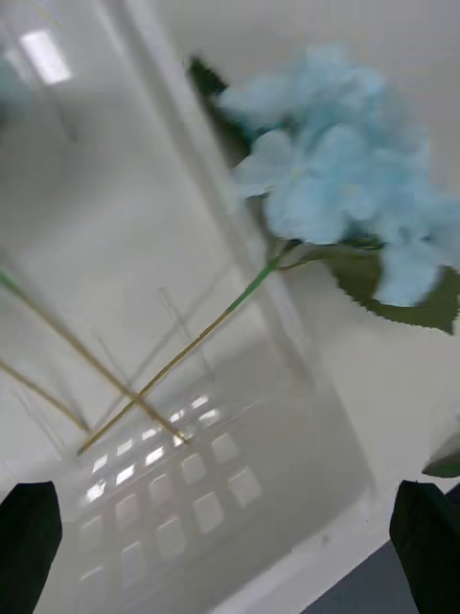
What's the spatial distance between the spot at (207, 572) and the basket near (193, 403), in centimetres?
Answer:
The actual distance between the spot at (207, 572) and the basket near (193, 403) is close to 10.6 cm.
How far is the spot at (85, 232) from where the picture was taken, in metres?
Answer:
The camera sees the spot at (85, 232) at a depth of 0.230 m.
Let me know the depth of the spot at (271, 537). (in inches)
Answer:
In camera coordinates, the spot at (271, 537) has a depth of 7.4 in.
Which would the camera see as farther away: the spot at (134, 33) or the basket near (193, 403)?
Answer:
Between the basket near (193, 403) and the spot at (134, 33), the one that lies farther from the camera is the basket near (193, 403).
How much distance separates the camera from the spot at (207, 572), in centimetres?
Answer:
The estimated depth of the spot at (207, 572) from the camera is 18.6 cm.
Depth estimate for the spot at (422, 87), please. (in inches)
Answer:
In camera coordinates, the spot at (422, 87) has a depth of 11.3 in.
